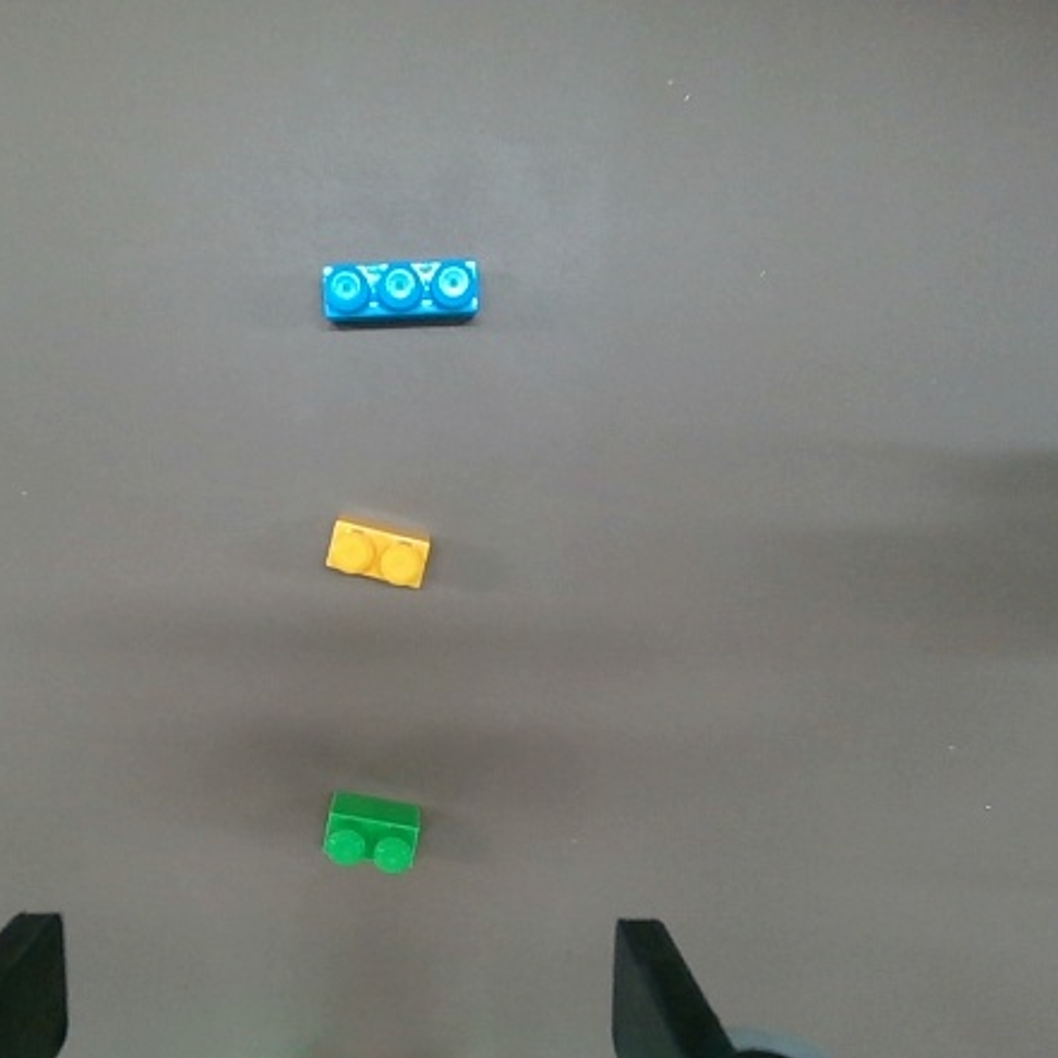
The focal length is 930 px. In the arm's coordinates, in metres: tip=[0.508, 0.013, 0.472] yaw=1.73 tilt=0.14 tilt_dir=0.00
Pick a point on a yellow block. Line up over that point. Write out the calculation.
Yellow block: pixel (365, 550)
Where the gripper would land: (403, 517)
Gap right in the picture ≈ -0.024 m
Gap up in the picture ≈ -0.014 m
Picture right, in the arm's axes = (cos(yaw), sin(yaw)) = (cos(1.73), sin(1.73)) = (-0.159, 0.987)
Picture up, in the arm's axes = (-sin(yaw), cos(yaw)) = (-0.987, -0.159)
Move = gap right · picture right + gap up · picture up = -0.024 · (-0.159, 0.987) + (-0.014) · (-0.987, -0.159) = (0.018, -0.021) m
New position = tip + move = (0.508, 0.013) + (0.018, -0.021) = (0.526, -0.008) m
Distance to move = √(0.018² + (-0.021)²) = 0.028 m
Already lined up (within 0.02 m)? 0.028 ≥ 0.02, so no
